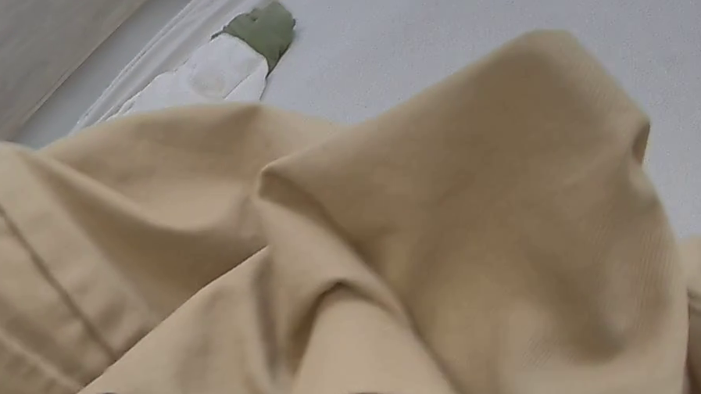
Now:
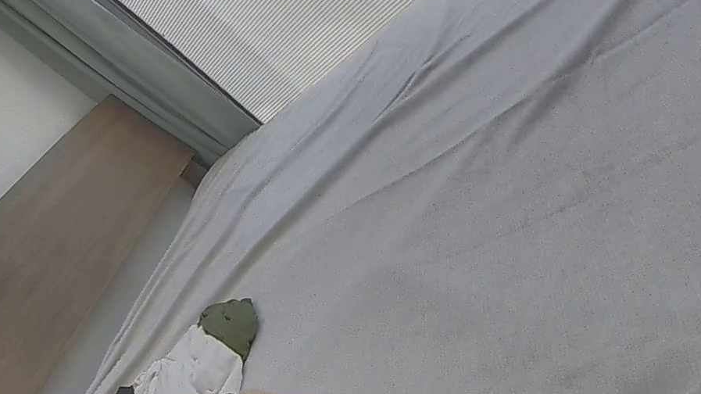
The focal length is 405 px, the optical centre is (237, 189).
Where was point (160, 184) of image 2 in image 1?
out of view
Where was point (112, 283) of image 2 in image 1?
[96, 56]
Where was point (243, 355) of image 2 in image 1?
[270, 59]
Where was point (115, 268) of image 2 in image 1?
[102, 38]
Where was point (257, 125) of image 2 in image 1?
out of view
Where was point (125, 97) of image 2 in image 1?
out of view
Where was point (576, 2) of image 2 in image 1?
out of view
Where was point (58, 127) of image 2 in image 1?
out of view
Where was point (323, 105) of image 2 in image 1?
out of view
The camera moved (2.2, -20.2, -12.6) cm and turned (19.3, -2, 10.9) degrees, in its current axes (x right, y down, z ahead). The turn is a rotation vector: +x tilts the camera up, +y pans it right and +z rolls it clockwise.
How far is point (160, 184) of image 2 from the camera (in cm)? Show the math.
Same point in image 1: out of view, so can't triangulate
Estimated depth: about 136.1 cm
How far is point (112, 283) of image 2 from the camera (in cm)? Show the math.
Same point in image 1: (96, 56)
Lens distortion: too large to triangulate
Estimated depth: about 114.2 cm
